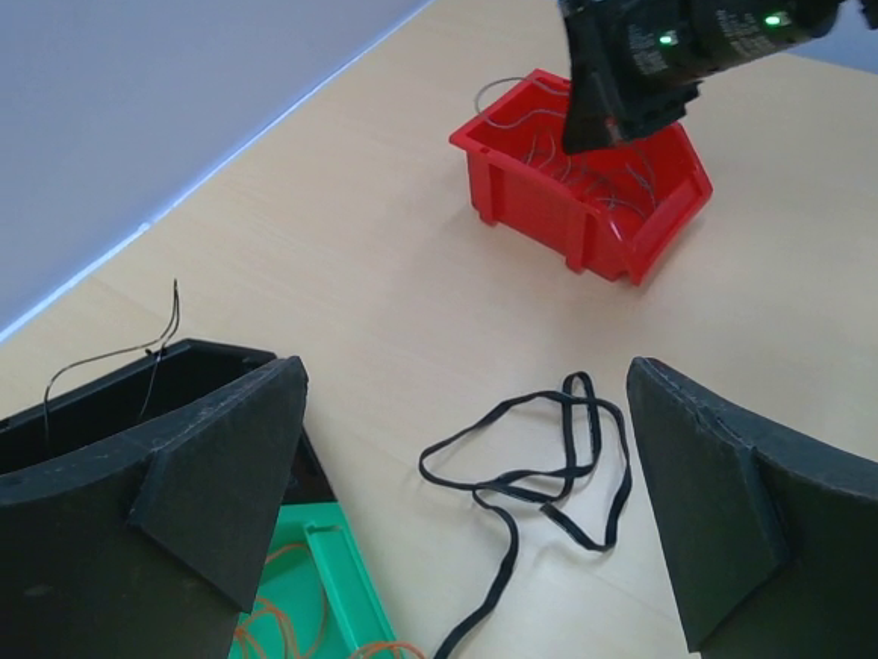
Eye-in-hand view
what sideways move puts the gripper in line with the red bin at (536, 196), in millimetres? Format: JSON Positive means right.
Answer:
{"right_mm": 43}
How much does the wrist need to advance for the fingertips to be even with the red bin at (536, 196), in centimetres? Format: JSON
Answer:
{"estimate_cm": 27}
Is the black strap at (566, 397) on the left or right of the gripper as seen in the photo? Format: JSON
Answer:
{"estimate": "right"}
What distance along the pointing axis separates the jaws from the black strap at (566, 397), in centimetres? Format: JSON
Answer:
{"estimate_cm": 12}
